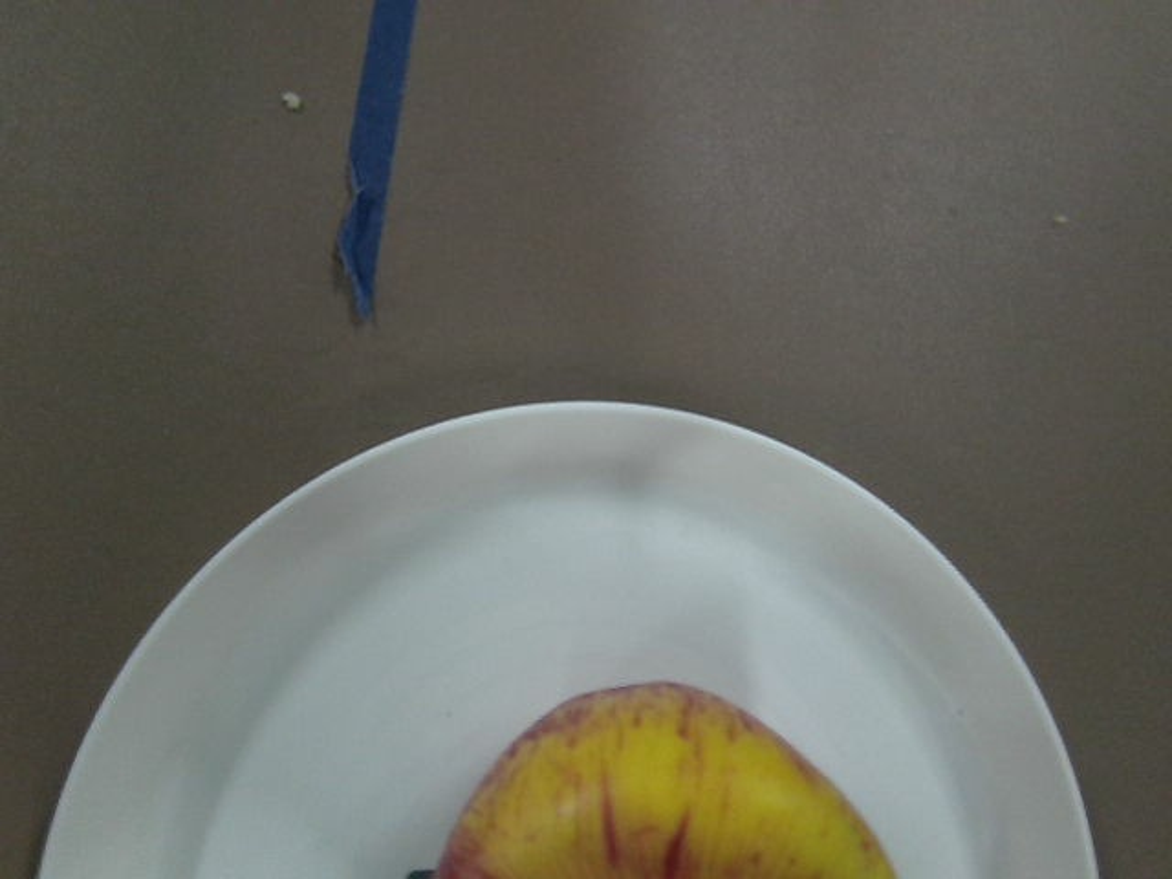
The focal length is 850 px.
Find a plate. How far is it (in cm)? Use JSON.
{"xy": [502, 563], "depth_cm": 16.8}
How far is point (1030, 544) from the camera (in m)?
0.186
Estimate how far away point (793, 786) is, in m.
0.138
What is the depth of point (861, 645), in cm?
16.8
